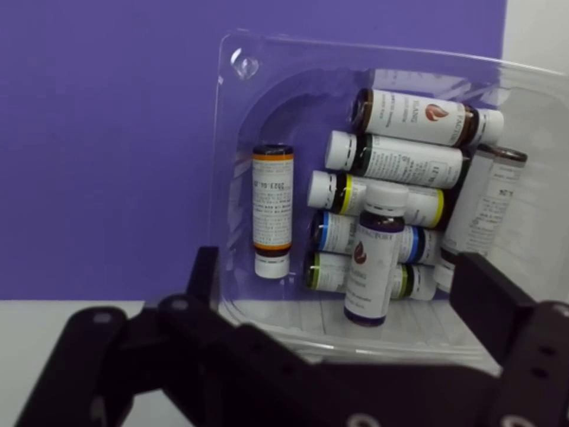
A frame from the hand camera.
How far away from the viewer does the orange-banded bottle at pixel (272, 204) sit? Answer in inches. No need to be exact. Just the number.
10
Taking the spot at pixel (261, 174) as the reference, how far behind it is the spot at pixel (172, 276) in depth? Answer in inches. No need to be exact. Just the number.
2
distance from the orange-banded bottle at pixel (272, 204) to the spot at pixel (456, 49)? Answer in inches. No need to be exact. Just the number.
6
